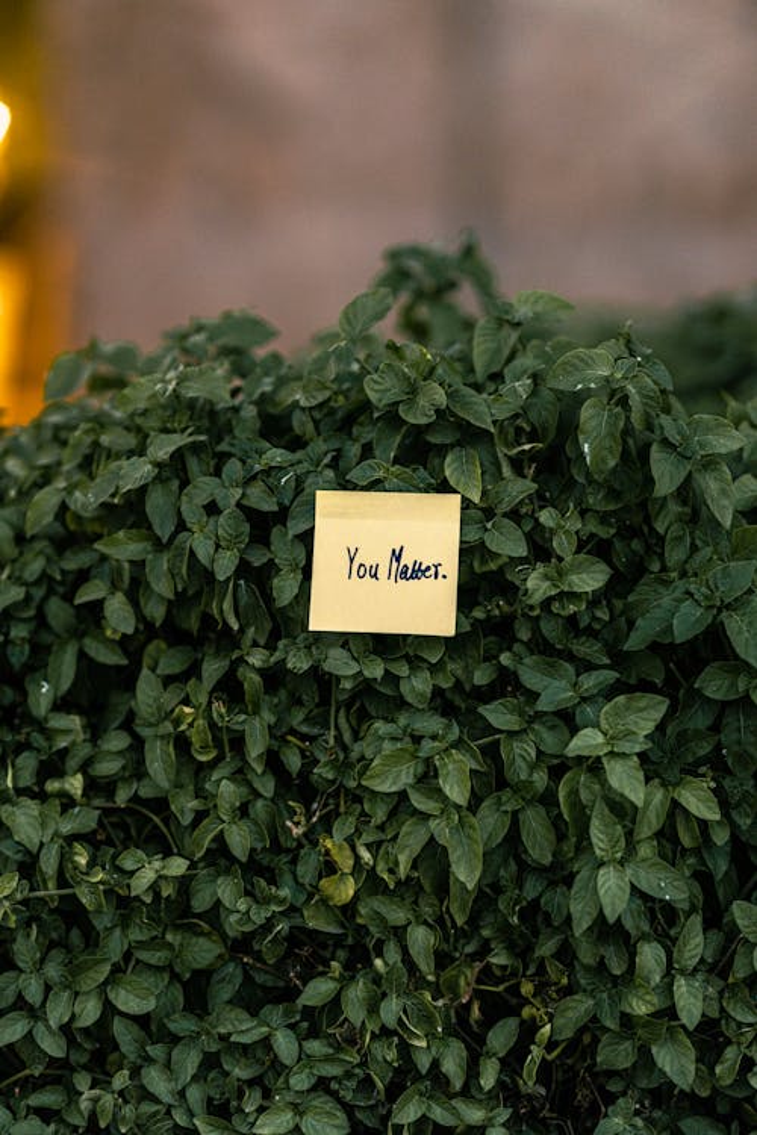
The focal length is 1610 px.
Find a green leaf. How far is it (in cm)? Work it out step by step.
Pixel: (601, 436)
Edges: (600, 398), (603, 478)
Span in the image = √((603 - 600)² + (478 - 398)²) = 80 px
True span ≈ 4.1 cm
Distance from the camera = focal length · true span / span in the image = 1610 · 4.1 / 80 = 82.5 cm
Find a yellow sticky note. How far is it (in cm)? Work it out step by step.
Pixel: (385, 562)
Edges: (314, 575), (459, 548)
Span in the image = √((459 - 314)² + (575 - 548)²) = 147 px
True span ≈ 7.8 cm
Distance from the camera = focal length · true span / span in the image = 1610 · 7.8 / 147 = 85.4 cm
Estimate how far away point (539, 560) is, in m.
0.86
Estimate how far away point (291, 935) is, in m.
0.87
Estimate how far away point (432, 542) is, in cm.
84.3
